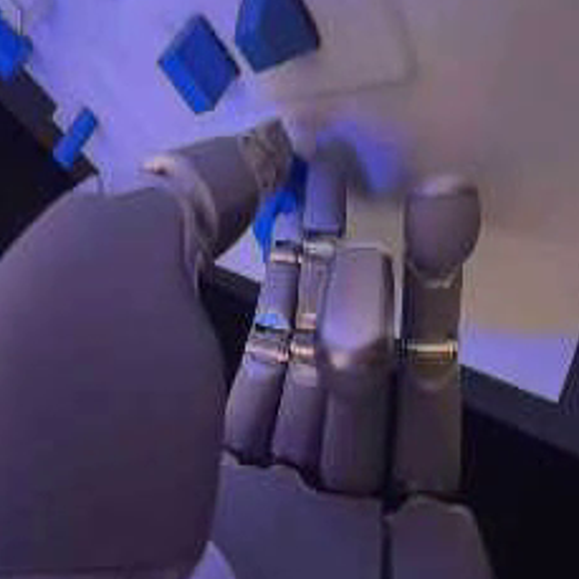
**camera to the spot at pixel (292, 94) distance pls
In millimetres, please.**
roughly 107 millimetres

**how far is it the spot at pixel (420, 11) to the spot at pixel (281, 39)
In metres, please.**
roughly 0.035 metres

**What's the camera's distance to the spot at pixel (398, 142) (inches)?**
roughly 4.2 inches

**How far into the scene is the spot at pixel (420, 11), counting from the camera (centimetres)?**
roughly 7.1 centimetres

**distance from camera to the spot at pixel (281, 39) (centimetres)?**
roughly 7.6 centimetres

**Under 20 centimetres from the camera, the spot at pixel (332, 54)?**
yes

